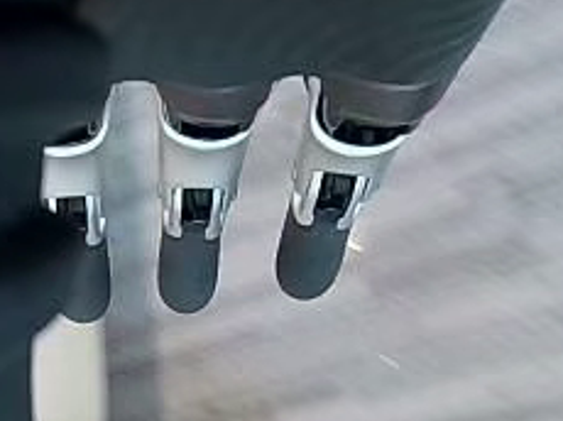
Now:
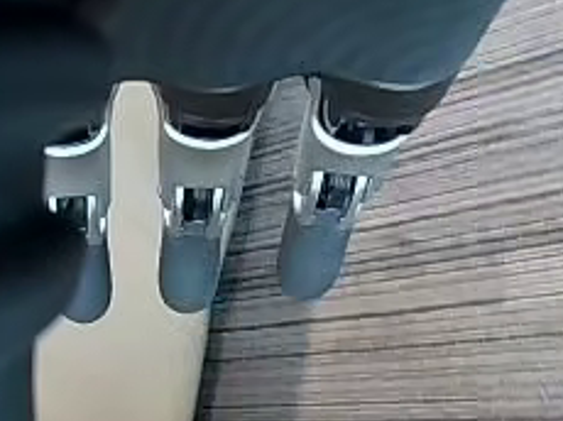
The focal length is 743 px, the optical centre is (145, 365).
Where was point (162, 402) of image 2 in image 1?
out of view
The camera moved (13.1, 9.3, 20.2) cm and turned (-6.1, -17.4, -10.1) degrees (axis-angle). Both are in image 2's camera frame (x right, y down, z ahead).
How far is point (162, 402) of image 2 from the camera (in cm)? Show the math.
In image 1: out of view, so can't triangulate
Depth: about 42.0 cm
